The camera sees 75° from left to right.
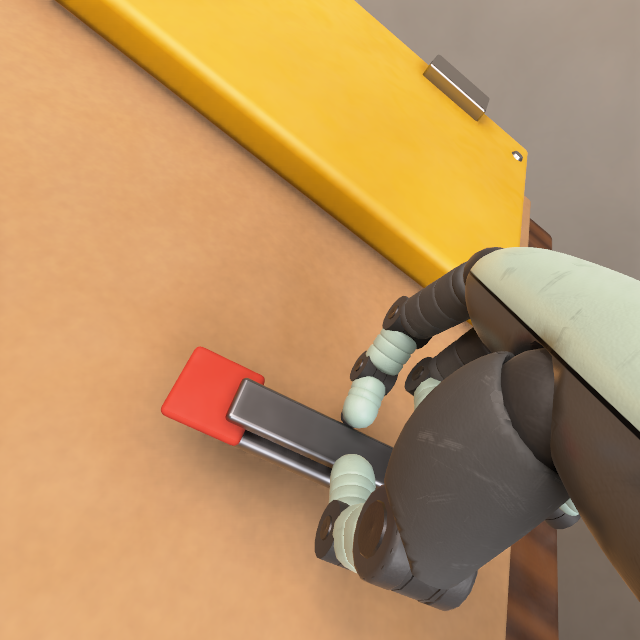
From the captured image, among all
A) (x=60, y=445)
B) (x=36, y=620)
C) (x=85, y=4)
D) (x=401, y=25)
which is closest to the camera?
(x=36, y=620)

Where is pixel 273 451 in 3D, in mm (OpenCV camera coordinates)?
(-17, 49, 153)

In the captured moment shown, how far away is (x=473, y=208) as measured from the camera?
34.6 centimetres

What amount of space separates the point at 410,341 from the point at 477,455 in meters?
0.089

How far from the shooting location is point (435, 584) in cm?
8.4

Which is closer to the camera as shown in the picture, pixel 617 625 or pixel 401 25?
pixel 401 25

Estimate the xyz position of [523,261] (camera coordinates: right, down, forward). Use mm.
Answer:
(47, -14, 96)

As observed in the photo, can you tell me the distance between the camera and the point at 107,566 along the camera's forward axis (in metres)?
0.140

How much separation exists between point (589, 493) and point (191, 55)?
30.1 cm

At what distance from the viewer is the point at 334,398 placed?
21.9 centimetres

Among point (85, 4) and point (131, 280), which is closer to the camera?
point (131, 280)

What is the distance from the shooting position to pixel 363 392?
0.158m

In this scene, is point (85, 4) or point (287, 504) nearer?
point (287, 504)

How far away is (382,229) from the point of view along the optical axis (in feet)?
0.931

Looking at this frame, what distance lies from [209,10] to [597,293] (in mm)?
337

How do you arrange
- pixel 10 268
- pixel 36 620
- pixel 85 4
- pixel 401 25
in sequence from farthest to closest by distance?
pixel 401 25 > pixel 85 4 > pixel 10 268 > pixel 36 620

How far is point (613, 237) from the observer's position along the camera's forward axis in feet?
2.835

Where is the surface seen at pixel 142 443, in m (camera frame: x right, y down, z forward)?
(-0.070, 0.049, 0.164)

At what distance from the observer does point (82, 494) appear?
0.146 metres

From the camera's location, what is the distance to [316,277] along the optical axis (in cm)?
25.8

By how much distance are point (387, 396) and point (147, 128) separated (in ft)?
0.707

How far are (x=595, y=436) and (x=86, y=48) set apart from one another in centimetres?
33.3

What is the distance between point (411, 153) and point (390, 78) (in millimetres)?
114
